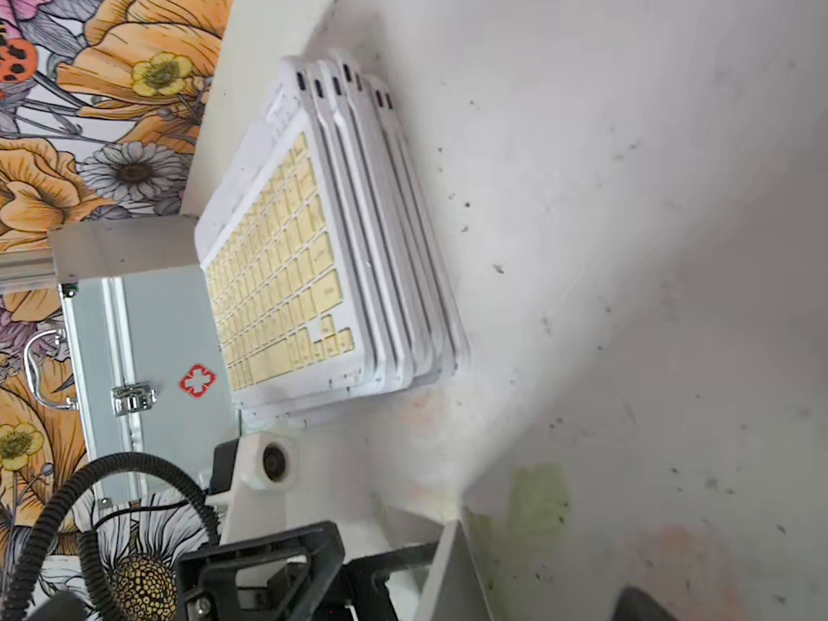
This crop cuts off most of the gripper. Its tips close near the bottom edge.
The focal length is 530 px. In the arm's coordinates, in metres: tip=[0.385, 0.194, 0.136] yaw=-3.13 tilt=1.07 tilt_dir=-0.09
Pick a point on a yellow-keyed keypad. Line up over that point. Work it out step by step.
Yellow-keyed keypad: pixel (273, 276)
Spot straight below the gripper: (735, 420)
Gap right in the picture ~ -0.220 m
Gap up in the picture ~ -0.012 m, after correcting for the viewing angle (in raw pixels, the point is above the landing spot)
Picture right, in the arm's axes = (cos(yaw), sin(yaw)) = (cos(-3.13), sin(-3.13)) = (-1.000, -0.012)
Picture up, in the arm's axes = (-sin(yaw), cos(yaw)) = (0.012, -1.000)
Move = gap right * picture right + gap up * picture up = -0.220 * (-1.000, -0.012) + (-0.012) * (0.012, -1.000) = (0.220, 0.015) m
New position = tip + move = (0.385, 0.194) + (0.220, 0.015) = (0.605, 0.209) m
Distance to move = sqrt(0.220**2 + 0.015**2) = 0.221 m
Lined up before moving (within 0.02 m)? 0.221 >= 0.02, so no
